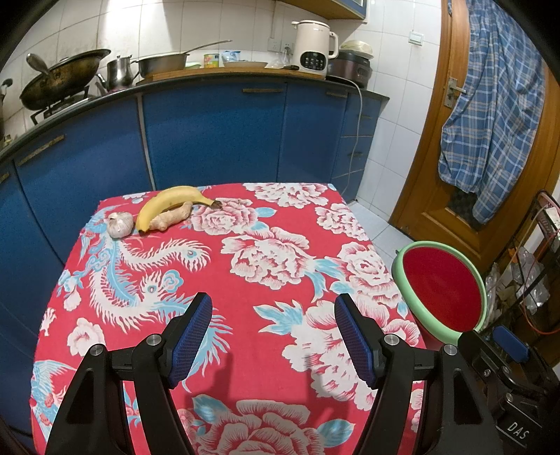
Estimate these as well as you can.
Can you tell how far the spot at pixel (158, 347) is from the camera? Roughly is fine. Write numbers in words.
Answer: Sixty-seven millimetres.
How far off is the spot at pixel (396, 176) from whoever took this picture? Roughly is fine. Write numbers in words.
Answer: One thousand one hundred sixty-six millimetres.
Give the 3D distance separating the spot at pixel (329, 373) and the spot at pixel (311, 116). Roughly is fine. Write numbers in words.
Answer: Eight hundred forty-two millimetres.
camera to the spot at pixel (329, 373) distance pls
Roughly is fine. Write numbers in words.
Answer: One hundred ninety-four millimetres.
